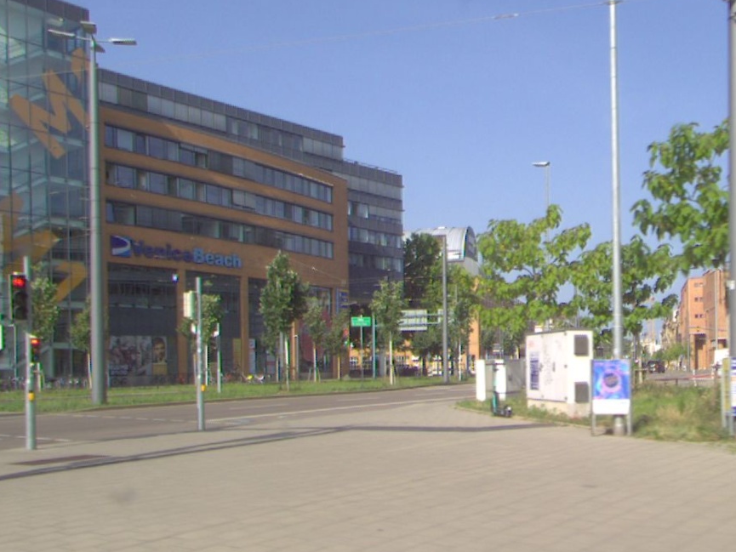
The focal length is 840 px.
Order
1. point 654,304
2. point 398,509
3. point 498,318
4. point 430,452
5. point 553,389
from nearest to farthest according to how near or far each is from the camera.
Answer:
1. point 398,509
2. point 430,452
3. point 553,389
4. point 498,318
5. point 654,304

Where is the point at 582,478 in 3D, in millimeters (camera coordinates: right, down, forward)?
(2319, 2110, 8739)

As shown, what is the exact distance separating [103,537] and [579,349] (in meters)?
11.8

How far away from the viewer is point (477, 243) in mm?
24260

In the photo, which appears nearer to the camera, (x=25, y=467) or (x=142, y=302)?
(x=25, y=467)

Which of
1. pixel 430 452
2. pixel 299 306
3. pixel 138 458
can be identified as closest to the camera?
pixel 430 452

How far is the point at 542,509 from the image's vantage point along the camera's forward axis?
7.10m

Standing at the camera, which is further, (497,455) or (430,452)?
(430,452)

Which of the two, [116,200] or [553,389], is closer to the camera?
[553,389]

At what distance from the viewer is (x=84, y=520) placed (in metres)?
8.03

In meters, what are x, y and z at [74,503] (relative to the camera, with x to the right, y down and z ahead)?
(-2.91, 2.24, 9.06)

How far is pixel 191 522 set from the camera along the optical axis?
7572 millimetres

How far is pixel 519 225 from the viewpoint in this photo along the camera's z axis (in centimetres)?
2452

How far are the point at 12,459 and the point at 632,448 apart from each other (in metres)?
9.62

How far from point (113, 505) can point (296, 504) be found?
1.89 meters

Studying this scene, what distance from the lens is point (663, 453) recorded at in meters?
10.6

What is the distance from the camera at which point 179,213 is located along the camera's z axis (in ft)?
277

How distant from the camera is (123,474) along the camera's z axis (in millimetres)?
11287

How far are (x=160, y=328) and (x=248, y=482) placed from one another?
74486 millimetres

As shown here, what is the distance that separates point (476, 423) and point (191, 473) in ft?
24.0

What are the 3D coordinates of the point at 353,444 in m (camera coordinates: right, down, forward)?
(-0.22, 2.65, 13.87)

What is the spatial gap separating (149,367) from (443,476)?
74.7m

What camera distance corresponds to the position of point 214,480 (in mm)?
10260
